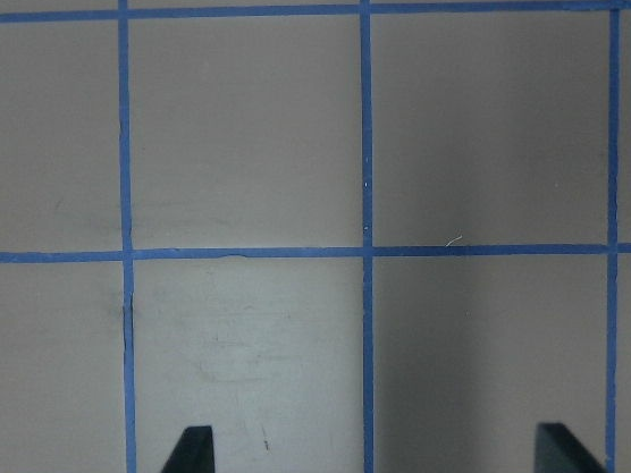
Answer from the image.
Q: Find the depth of the spot at pixel (x=235, y=119). (Unit: centimeters) Answer in a sentence.
A: Looking through the camera, the spot at pixel (x=235, y=119) is about 52.6 centimetres away.
Q: Estimate depth: the spot at pixel (x=472, y=237). (Unit: centimeters) Answer in a sentence.
A: The spot at pixel (x=472, y=237) lies at roughly 51.5 centimetres from the camera.
Q: i need the depth for the spot at pixel (x=622, y=138)
(Unit: centimeters) Answer in a sentence.
A: As far as I can tell, the spot at pixel (x=622, y=138) is 50.6 centimetres from the camera.
Q: Could you work out the distance between the spot at pixel (x=622, y=138) and the spot at pixel (x=235, y=119), in centimeters? Answer in a sentence.
A: Measured point to point, the spot at pixel (x=622, y=138) and the spot at pixel (x=235, y=119) are 38.1 centimetres apart.
